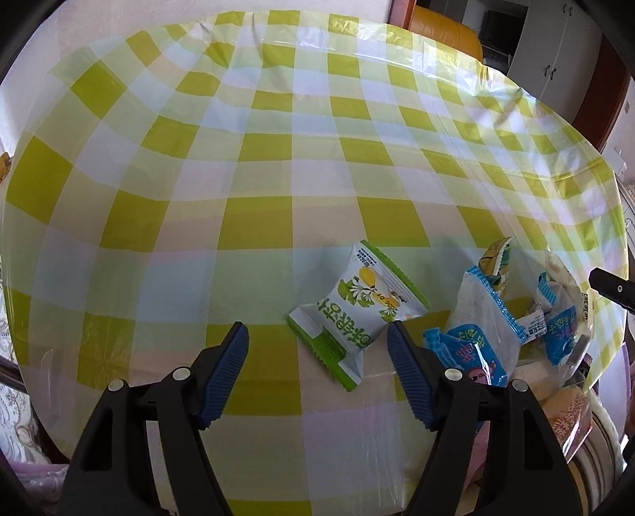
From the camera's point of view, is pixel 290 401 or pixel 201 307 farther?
pixel 201 307

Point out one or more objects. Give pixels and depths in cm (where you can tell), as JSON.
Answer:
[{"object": "striped cushion", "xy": [595, 456]}, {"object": "yellow-green checked cloth", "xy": [277, 166], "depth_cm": 22.5}, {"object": "orange-labelled bread packet", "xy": [572, 416]}]

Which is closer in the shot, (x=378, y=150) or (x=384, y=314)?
(x=384, y=314)

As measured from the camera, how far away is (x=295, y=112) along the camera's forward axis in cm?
28.3

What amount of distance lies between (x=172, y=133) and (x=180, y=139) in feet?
0.043

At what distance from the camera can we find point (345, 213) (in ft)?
0.654

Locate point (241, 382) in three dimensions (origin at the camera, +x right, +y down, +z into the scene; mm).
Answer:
(-44, 67, 124)

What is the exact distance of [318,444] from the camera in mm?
109

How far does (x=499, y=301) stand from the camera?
0.452 ft

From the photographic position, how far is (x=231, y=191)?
0.202m

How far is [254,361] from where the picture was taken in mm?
132

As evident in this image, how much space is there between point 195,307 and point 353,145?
0.237 m

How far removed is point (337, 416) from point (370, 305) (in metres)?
0.067

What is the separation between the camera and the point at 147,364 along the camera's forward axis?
0.118 metres

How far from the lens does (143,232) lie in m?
0.165

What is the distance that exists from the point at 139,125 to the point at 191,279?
18.6 cm

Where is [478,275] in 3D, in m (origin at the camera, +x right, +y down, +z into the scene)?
(0.106, 0.007, 0.138)

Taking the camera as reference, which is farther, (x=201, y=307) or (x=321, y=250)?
(x=321, y=250)
